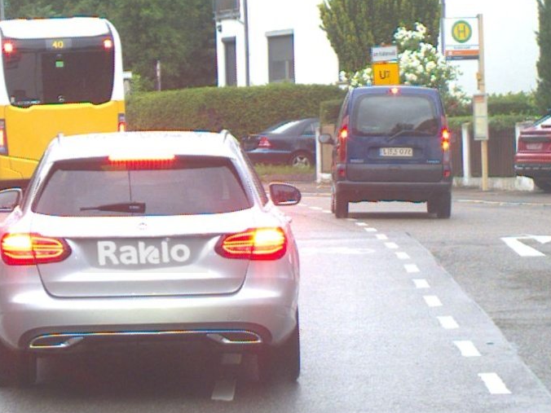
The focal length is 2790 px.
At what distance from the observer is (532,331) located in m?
19.9

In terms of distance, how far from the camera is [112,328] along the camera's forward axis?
14.8 metres

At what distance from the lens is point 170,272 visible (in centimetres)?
1490

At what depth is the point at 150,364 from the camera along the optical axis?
1504 centimetres

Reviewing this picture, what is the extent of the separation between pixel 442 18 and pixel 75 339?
4740 centimetres

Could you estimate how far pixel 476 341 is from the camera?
19.3 metres

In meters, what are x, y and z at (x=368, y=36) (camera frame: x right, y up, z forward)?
(2.04, 3.74, 61.82)

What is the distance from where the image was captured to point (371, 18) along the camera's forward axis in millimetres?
61502

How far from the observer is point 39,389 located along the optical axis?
48.9 ft

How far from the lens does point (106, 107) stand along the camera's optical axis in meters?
51.8

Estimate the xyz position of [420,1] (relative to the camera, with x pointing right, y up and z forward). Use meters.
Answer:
(3.21, 4.50, 61.66)

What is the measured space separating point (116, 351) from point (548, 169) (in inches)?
1465

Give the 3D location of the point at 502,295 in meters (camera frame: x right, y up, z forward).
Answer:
(1.90, -0.74, 23.42)

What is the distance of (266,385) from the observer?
1489 centimetres
